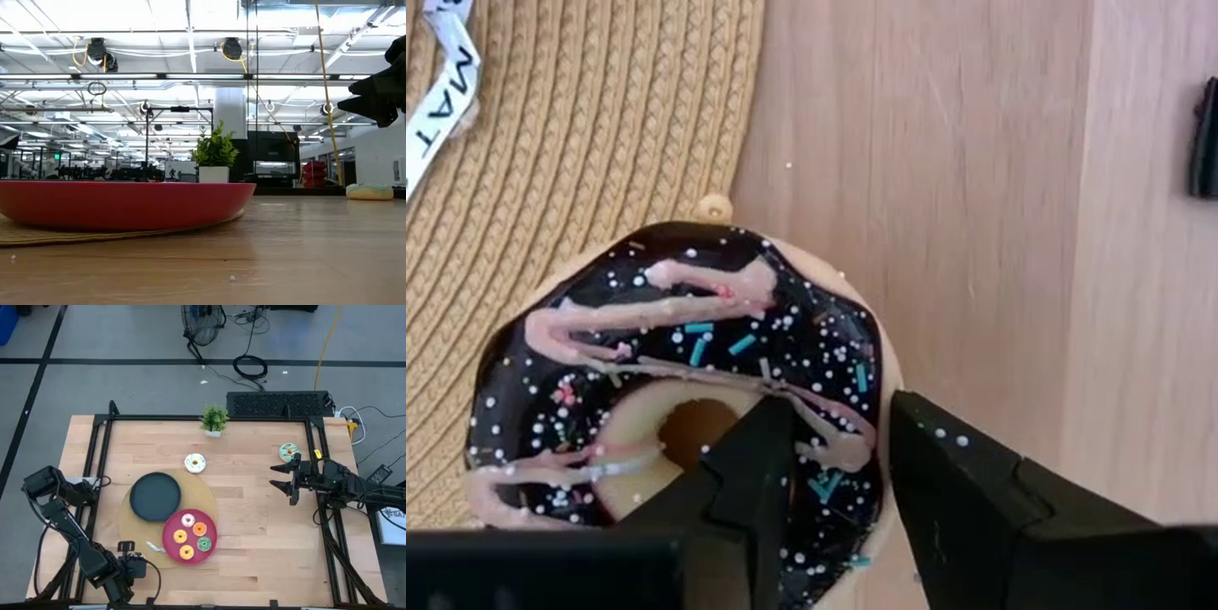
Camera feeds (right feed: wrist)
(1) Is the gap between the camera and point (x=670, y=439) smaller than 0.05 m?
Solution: No
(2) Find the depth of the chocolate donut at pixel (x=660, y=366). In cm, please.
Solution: It's about 9.3 cm away.
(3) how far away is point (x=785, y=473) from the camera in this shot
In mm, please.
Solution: About 87 mm.
